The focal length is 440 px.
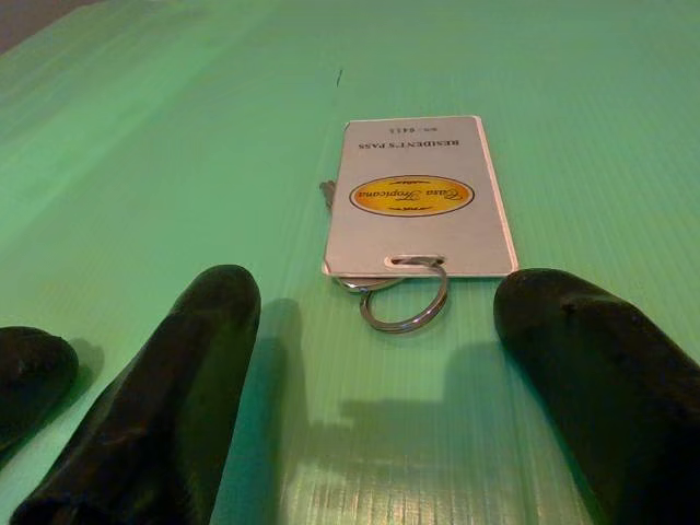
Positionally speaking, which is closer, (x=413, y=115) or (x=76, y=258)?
(x=76, y=258)

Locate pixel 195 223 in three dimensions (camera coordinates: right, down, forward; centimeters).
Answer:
(-5.2, -1.3, 15.1)

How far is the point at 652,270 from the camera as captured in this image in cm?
10.8

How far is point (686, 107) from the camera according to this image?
15.2 cm

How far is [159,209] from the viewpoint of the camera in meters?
0.16

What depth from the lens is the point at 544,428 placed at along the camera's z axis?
87mm

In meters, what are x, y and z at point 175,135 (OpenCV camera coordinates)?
(-0.078, -0.057, 0.202)

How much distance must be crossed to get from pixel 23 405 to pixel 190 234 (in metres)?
0.07

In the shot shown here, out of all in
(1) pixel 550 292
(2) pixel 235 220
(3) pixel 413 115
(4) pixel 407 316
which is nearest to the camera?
(1) pixel 550 292

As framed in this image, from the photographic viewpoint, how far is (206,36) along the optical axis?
29.9 centimetres

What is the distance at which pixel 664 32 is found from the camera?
0.19m

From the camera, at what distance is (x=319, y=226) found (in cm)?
13.8

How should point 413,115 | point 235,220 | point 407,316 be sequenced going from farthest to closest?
point 413,115 > point 235,220 > point 407,316

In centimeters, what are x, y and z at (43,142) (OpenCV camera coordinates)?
(-15.2, -5.9, 22.2)

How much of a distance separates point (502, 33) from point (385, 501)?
0.22 m

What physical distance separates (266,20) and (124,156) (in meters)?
0.16

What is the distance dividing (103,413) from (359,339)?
0.06 metres

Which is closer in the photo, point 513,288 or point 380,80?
point 513,288

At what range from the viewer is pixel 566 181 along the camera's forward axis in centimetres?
13.5

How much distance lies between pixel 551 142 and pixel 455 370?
0.09 meters

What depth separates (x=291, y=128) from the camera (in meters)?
0.19

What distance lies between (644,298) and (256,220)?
0.363ft

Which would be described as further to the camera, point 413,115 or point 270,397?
point 413,115
